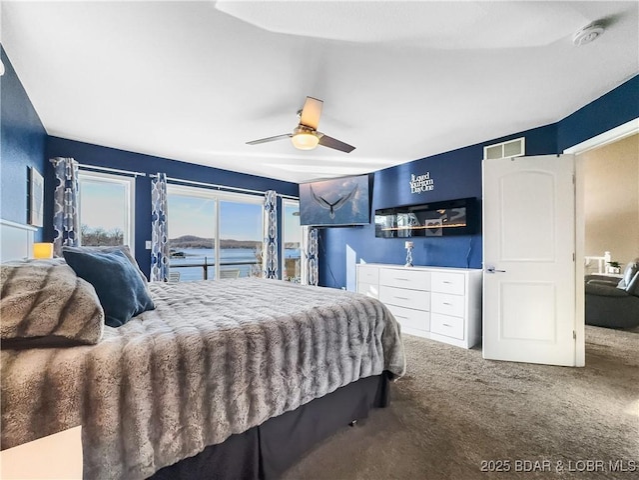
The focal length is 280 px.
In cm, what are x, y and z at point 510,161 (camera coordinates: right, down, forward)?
(203, -83, 293)

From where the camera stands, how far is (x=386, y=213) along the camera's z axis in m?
4.86

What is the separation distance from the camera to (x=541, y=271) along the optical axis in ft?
9.27

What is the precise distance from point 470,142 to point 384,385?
333 cm

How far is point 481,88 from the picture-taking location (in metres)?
2.41

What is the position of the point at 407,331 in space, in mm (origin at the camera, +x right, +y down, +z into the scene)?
(1269, 1312, 3975)

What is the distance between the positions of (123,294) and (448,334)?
11.3 ft

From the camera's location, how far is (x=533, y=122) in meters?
3.10

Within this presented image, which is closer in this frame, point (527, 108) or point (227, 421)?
point (227, 421)

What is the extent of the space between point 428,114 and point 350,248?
3.24 m

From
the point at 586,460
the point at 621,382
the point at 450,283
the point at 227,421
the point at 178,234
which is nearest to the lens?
the point at 227,421

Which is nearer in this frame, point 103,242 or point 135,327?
point 135,327

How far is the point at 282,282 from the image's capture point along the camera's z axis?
2930mm

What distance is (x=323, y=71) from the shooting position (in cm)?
218

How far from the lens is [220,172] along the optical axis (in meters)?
5.02

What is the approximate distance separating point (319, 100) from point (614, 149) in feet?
22.0

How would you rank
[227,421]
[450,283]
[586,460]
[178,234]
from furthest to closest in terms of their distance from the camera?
[178,234], [450,283], [586,460], [227,421]

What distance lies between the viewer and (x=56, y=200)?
3453mm

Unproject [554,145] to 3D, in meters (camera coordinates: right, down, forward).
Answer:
(2.68, -1.08, 3.15)

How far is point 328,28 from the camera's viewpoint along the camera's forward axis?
1.73m

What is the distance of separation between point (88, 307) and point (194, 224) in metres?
4.05

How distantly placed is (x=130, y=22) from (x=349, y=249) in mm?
4713
